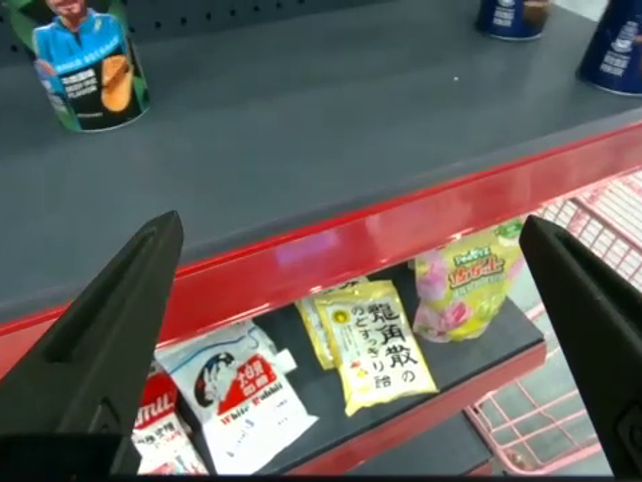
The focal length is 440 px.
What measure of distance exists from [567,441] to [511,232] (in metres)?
0.763

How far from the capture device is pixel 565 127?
30.9cm

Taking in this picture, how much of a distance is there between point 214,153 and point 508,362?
1.822 ft

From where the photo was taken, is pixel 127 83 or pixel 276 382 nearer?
pixel 127 83

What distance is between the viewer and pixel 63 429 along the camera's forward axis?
0.067 m

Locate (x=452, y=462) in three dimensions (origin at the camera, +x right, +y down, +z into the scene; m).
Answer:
(0.280, 0.468, 0.916)

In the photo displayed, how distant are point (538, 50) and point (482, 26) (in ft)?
0.205

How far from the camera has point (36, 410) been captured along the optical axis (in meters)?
0.069

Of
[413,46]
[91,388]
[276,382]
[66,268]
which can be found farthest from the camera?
[276,382]

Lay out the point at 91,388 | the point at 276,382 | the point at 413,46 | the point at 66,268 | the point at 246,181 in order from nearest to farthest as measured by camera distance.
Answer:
the point at 91,388, the point at 66,268, the point at 246,181, the point at 413,46, the point at 276,382

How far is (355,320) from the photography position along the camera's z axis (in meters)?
0.652

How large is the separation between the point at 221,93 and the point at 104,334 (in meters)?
0.302

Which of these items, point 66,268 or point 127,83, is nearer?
point 66,268

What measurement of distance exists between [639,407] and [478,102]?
11.64 inches

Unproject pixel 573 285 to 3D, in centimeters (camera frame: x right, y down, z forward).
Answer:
(6.0, 1.1, 10.4)

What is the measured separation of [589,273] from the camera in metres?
0.106

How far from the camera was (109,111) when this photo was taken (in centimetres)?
30.8

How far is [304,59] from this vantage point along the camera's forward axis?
39.6 cm

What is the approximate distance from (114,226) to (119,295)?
16.5 cm

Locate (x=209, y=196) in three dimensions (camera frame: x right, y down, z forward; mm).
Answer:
(-65, -26, 259)

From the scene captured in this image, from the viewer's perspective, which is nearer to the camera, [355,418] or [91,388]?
[91,388]

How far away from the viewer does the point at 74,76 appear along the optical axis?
286 mm

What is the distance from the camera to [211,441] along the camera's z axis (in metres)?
0.534
